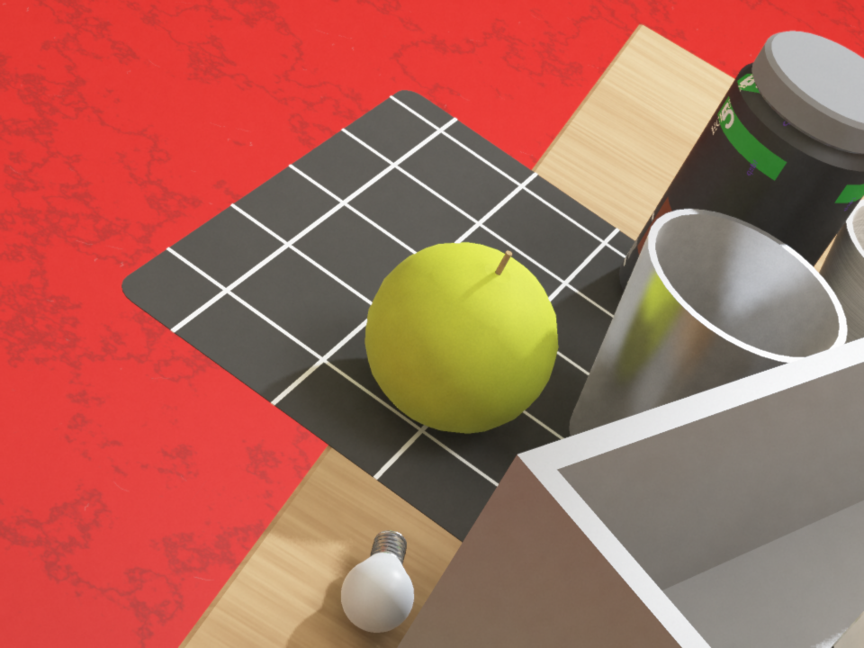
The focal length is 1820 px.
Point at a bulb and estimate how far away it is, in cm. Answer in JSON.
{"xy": [379, 586], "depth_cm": 60.4}
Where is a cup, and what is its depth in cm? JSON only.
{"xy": [725, 292], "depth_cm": 74.0}
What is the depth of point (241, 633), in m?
0.60
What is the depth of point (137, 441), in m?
1.66
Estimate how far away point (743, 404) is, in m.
0.59
